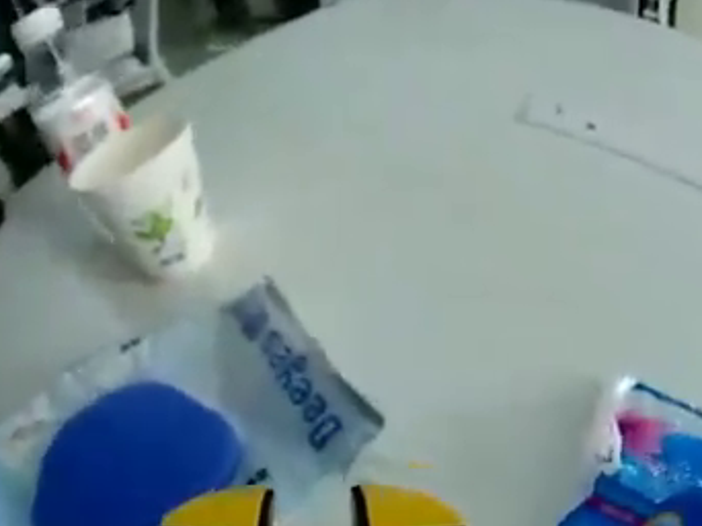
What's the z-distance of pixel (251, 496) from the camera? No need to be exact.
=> Approx. 0.09 m.
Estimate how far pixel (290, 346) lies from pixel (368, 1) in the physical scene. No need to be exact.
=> Approx. 0.75 m.
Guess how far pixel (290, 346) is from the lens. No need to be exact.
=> Approx. 0.18 m.
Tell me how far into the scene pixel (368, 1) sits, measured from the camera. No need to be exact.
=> Approx. 0.71 m.
